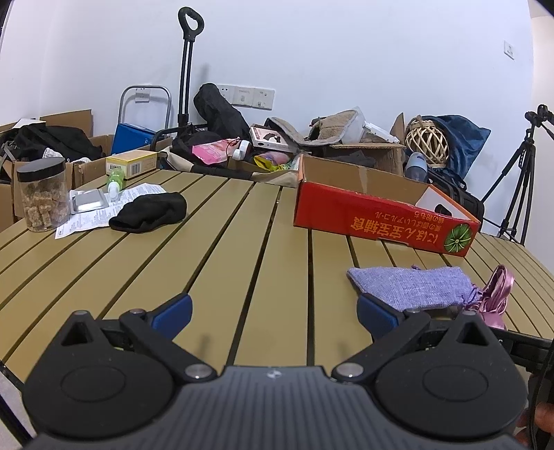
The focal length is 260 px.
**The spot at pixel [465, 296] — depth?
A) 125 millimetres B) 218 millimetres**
B)

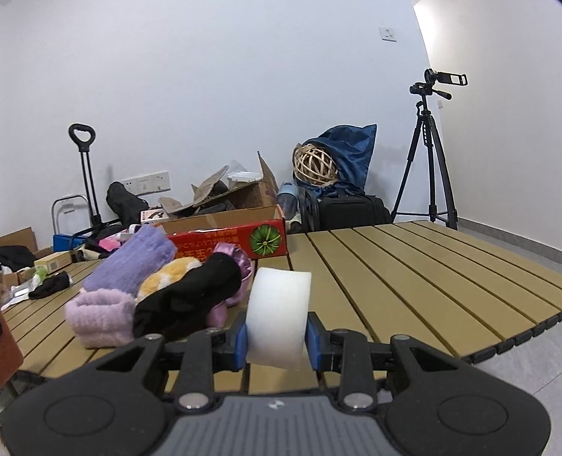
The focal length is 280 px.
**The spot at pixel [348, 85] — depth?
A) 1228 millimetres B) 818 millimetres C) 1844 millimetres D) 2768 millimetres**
A)

